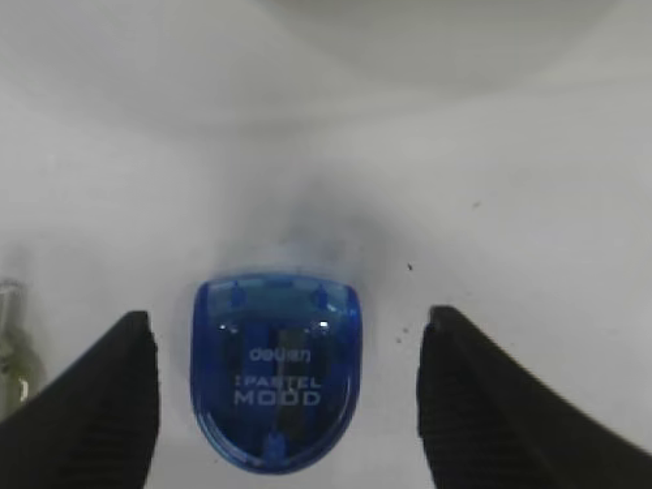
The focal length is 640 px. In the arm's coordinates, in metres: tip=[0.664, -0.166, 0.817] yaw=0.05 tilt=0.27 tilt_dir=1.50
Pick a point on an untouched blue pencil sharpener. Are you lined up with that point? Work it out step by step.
Untouched blue pencil sharpener: at (275, 372)
Going straight down, the gripper lands at: (281, 300)
Offset right in the image ≈ -0.001 m
Offset up in the image ≈ -0.014 m
Image right, in the arm's axes = (cos(yaw), sin(yaw)) = (cos(0.05), sin(0.05)) = (0.999, 0.050)
Image up, in the arm's axes = (-sin(yaw), cos(yaw)) = (-0.050, 0.999)
Move = offset right × image right + offset up × image up = -0.001 × (0.999, 0.050) + (-0.014) × (-0.050, 0.999) = (0.000, -0.014) m
New position = tip + move = (0.664, -0.166) + (0.000, -0.014) = (0.664, -0.180) m
Length of the move = √(0.000² + (-0.014)²) = 0.014 m
Lined up (within 0.02 m)? 0.014 < 0.02, so yes
